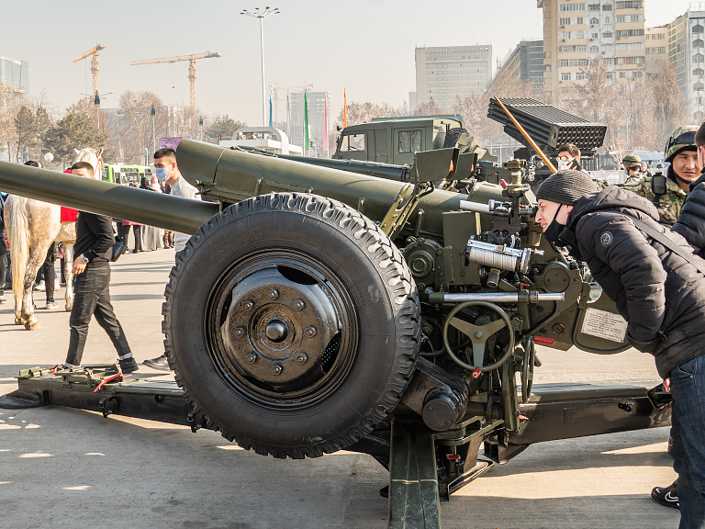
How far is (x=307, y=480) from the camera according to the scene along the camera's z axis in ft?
14.1

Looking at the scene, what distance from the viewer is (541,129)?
9648 mm

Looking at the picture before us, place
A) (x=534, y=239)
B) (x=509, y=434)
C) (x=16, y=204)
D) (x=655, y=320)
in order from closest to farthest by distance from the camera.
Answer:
(x=655, y=320) → (x=534, y=239) → (x=509, y=434) → (x=16, y=204)

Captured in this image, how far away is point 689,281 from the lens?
2817 millimetres

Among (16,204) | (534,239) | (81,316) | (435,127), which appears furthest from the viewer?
(435,127)

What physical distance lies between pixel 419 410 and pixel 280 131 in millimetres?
28035

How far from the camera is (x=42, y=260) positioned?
30.6ft

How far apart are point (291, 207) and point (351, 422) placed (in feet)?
2.82

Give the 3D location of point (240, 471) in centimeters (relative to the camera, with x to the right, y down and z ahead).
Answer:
(-64, 119, 441)

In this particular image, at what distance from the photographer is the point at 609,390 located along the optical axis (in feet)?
13.8

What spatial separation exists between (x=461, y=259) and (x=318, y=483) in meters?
1.65

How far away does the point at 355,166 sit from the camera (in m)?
5.09

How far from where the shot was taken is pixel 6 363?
23.8ft

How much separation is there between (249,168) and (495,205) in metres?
1.30

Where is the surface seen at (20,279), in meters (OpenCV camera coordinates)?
(-3.96, 0.18, 9.02)

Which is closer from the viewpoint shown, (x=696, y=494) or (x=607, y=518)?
(x=696, y=494)

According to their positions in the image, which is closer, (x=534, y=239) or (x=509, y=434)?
(x=534, y=239)

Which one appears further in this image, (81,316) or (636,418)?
(81,316)

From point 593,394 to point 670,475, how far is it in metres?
0.72

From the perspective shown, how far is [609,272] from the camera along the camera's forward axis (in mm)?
2860

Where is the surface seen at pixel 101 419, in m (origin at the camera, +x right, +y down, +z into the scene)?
(-1.77, 1.09, 5.37)

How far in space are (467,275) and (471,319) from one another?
0.20 m

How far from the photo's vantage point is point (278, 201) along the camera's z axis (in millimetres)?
3018
